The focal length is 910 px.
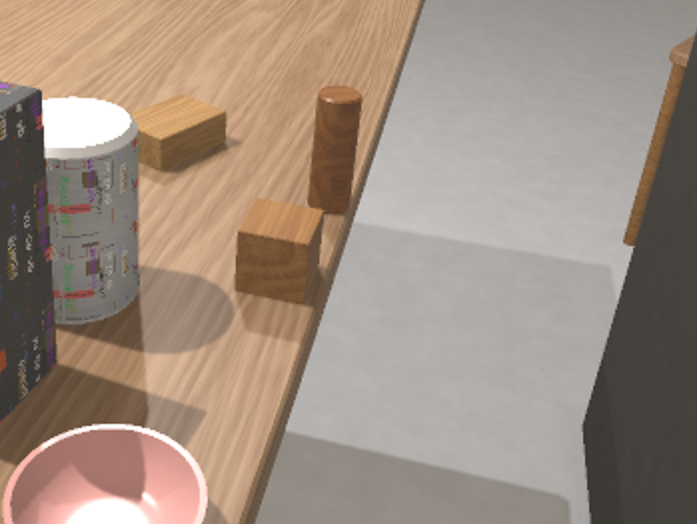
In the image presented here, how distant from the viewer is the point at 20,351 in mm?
430

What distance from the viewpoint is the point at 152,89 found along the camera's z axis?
2.610 ft

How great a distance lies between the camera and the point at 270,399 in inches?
18.51

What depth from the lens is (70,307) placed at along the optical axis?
1.601 ft

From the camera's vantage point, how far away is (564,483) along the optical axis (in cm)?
153.8

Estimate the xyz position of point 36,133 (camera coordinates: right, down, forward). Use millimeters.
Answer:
(-141, -58, 394)

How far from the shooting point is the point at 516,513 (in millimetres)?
1470

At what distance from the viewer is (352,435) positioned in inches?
61.51

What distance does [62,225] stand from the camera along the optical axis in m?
0.460

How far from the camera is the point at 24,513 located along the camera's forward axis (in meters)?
0.371

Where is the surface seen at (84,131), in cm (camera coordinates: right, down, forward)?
(-13.8, -6.8, 46.0)
